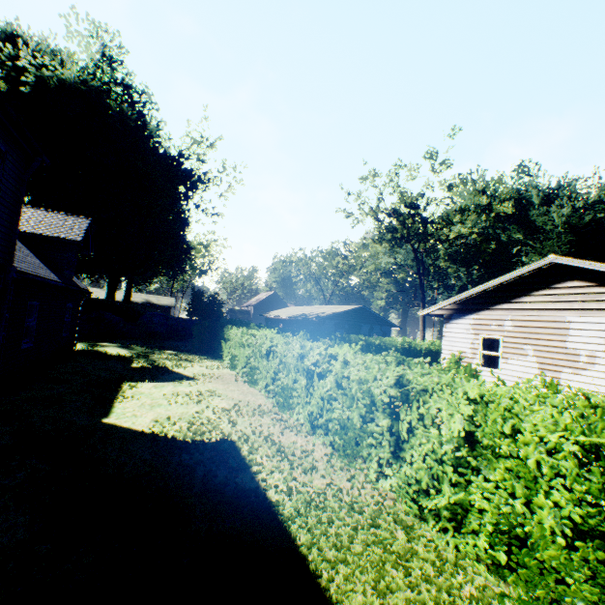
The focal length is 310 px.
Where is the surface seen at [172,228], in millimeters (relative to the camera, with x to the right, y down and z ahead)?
(-21826, -12337, 51777)

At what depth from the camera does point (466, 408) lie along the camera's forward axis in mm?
4492

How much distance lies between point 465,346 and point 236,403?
1138 centimetres

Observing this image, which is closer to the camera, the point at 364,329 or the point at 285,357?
the point at 285,357

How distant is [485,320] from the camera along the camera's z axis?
47.2 ft

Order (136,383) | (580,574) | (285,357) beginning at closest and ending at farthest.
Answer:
(580,574)
(285,357)
(136,383)

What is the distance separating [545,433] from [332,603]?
3036 mm

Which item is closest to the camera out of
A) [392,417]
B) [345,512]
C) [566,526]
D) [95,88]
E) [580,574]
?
[580,574]

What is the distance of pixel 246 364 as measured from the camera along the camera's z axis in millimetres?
15394

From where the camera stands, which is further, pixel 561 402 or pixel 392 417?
pixel 392 417

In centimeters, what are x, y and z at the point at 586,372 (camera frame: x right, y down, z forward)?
(994, 247, 1087)

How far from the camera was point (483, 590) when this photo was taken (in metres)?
3.59

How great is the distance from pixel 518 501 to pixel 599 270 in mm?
10529

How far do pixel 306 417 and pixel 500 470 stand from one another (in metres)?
4.92

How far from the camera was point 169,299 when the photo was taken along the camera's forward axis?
69437mm

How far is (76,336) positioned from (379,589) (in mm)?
19574

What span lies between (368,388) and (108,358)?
14281 mm

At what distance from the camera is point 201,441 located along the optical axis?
22.7ft

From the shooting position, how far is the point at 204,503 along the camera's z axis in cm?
472

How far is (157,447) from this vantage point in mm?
6366

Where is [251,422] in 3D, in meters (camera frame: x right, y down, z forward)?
(-1.40, 3.29, 8.40)

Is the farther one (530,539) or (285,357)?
(285,357)

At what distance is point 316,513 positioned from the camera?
4.64 metres
